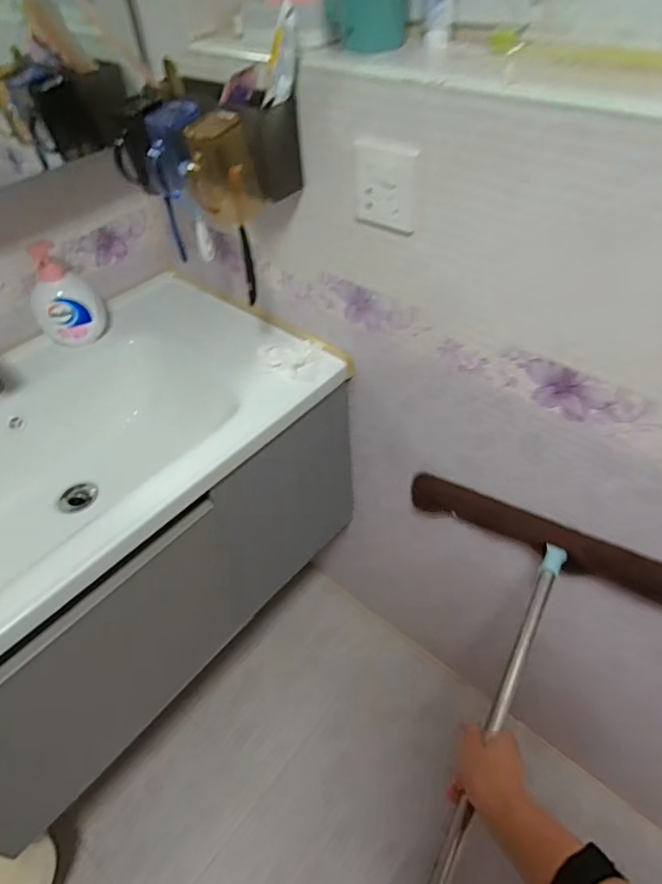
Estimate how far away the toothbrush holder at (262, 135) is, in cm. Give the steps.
Edges: (114, 142), (301, 159)
True span ≈ 24.4 cm
Span in pixels = √((301 − 114)² + (159 − 142)²) = 188 px
Focal length ≈ 530 px
Distance from the camera = focal length × true span ÷ span in pixels = 530 × 24.4 ÷ 188 = 68.8 cm
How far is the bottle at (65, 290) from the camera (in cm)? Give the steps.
Edges: (28, 250), (106, 331)
True span ≈ 18.1 cm
Span in pixels = √((106 − 28)² + (331 − 250)²) = 112 px
Distance from the camera = focal length × true span ÷ span in pixels = 530 × 18.1 ÷ 112 = 85.7 cm
